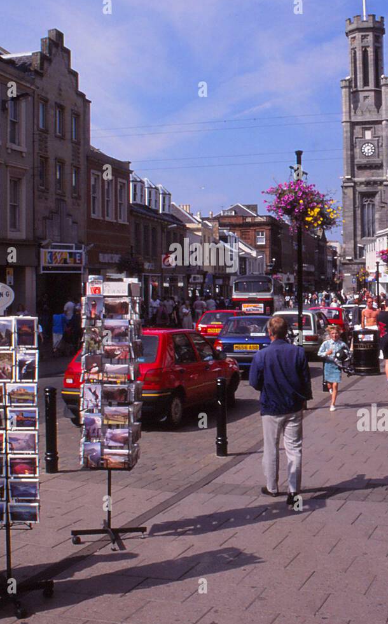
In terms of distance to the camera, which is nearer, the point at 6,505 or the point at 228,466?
the point at 6,505

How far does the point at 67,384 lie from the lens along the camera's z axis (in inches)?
467

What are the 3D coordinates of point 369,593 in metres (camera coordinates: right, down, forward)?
(1.18, 1.89, 5.31)

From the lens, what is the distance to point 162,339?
12.3m

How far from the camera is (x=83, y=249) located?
1449 inches

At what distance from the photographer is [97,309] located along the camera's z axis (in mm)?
6643

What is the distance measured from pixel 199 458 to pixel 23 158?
24.6 meters

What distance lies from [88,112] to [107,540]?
3471 cm

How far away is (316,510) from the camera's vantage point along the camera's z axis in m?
7.47

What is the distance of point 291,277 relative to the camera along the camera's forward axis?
106 ft

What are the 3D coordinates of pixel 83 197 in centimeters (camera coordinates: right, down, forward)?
(-541, -560, 3834)

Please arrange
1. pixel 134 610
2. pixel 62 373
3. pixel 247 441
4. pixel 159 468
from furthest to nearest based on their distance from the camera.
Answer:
pixel 62 373, pixel 247 441, pixel 159 468, pixel 134 610

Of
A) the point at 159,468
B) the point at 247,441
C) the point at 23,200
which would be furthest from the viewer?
the point at 23,200

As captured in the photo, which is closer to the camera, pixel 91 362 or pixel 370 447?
pixel 91 362

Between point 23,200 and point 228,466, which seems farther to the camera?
point 23,200

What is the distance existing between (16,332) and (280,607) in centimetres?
256

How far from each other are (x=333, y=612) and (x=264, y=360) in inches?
131

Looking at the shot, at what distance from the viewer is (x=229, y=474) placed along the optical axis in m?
9.17

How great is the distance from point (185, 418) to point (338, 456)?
14.0ft

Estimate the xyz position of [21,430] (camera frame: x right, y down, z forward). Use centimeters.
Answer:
(-121, 83, 554)

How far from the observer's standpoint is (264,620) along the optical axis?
4.89 meters

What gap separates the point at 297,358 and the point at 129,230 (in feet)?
123

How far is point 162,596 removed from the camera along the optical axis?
17.6 ft
